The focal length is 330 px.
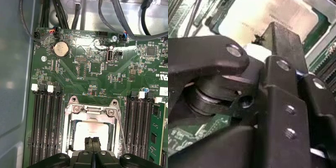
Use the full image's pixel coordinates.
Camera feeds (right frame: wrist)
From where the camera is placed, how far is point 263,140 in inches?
3.09

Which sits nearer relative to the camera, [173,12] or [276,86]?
[276,86]

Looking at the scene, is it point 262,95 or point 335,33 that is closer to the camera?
point 262,95

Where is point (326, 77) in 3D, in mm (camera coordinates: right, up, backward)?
(45, 4, -201)

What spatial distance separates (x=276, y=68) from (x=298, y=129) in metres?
0.034

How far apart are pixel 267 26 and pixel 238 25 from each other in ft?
0.051

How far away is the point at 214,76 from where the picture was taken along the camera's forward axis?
106mm

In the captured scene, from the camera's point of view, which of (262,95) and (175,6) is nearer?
(262,95)

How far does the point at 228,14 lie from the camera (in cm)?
17.1

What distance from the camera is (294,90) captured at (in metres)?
0.110

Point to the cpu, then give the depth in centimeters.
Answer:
(268,7), 16.9 centimeters

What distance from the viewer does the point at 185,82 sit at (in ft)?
0.315

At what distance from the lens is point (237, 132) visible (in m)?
0.087

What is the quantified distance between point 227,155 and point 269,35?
8.8 centimetres

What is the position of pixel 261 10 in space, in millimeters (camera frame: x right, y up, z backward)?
(5, 38, -170)

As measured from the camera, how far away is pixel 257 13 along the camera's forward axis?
171mm

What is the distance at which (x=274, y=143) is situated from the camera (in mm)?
77
